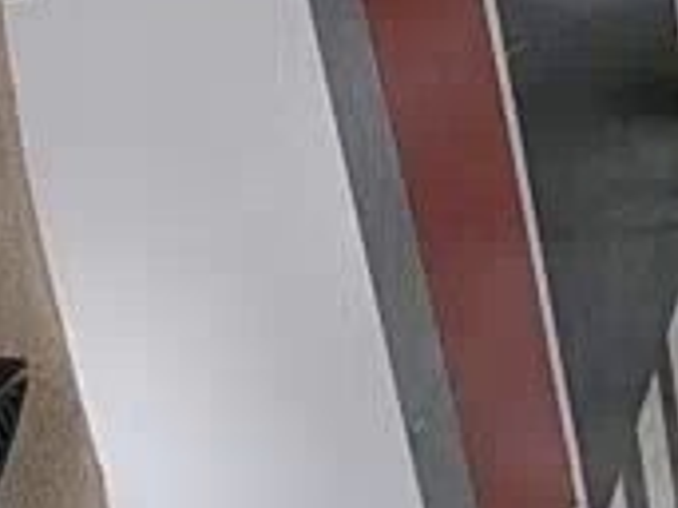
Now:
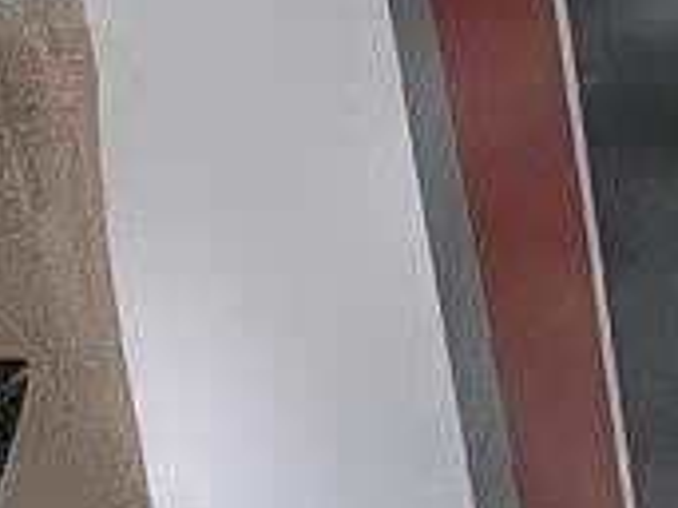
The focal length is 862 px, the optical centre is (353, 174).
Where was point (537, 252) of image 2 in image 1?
[472, 218]
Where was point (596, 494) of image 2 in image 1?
[542, 452]
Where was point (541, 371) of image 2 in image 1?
[482, 334]
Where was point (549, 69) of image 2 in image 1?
[476, 38]
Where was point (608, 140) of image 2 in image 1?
[537, 107]
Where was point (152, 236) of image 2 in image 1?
[55, 149]
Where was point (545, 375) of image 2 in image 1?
[486, 338]
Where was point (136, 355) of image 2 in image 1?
[45, 264]
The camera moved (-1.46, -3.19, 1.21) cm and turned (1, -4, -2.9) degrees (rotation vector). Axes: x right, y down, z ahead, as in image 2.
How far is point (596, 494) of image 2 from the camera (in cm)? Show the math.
In image 1: (542, 452)
Lens distortion: small
Corrected for the turn = (542, 452) rotated by (-1, 4, 2.9) degrees = (592, 485)
Disparity in y = 485 − 494 = -9 px, too small to triangulate
Depth ≈ 306.7 cm
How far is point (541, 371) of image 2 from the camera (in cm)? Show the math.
In image 1: (482, 334)
Lens distortion: small
Corrected for the turn = (482, 334) rotated by (-1, 4, 2.9) degrees = (536, 360)
Disparity in y = 360 − 371 = -11 px
Pixels from centre = 360 − 174 = 186 px
Depth = (focal length × move down − pixels from centre × move ahead) / disparity = (862 × (-3.19) − 186 × 1.21) / (-11) = (-2749.78 − 225.06) / (-11) = -2974.84 / (-11) = 270.4 cm
